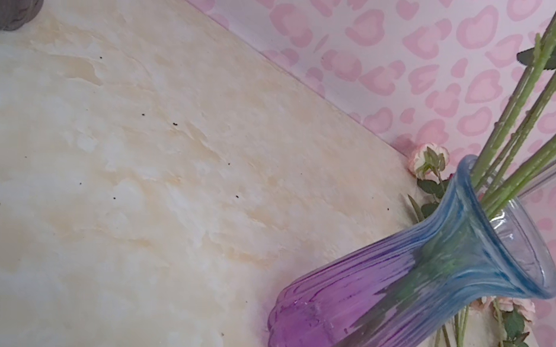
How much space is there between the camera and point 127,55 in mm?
452

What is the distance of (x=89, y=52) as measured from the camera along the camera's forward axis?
0.42m

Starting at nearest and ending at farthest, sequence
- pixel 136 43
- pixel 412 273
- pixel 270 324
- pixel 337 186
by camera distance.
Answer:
pixel 412 273, pixel 270 324, pixel 136 43, pixel 337 186

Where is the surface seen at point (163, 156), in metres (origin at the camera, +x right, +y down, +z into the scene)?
(-0.103, -0.013, 0.401)

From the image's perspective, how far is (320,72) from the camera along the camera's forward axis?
0.70 metres

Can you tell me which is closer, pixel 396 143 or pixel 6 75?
pixel 6 75

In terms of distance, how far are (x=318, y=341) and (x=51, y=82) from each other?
0.985 ft

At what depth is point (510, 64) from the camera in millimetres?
684

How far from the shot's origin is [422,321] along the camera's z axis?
26.5cm

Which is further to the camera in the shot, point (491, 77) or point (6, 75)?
point (491, 77)

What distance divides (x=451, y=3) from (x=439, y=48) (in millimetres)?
72

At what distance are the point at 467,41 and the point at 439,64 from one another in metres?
0.06

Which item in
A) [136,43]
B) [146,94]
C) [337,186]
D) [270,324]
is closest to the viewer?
[270,324]

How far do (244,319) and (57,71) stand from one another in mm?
257

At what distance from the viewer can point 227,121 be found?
491 millimetres

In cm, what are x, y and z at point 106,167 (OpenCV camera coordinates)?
(-13.7, -0.3, 35.8)

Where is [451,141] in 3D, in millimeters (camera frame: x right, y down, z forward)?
(370, -64, 803)

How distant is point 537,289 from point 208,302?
247 mm

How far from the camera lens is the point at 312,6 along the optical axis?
62.4 centimetres

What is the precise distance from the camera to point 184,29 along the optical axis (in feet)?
1.79

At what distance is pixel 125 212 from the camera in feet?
1.13

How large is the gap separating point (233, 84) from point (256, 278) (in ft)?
0.85

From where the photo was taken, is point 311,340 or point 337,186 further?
point 337,186
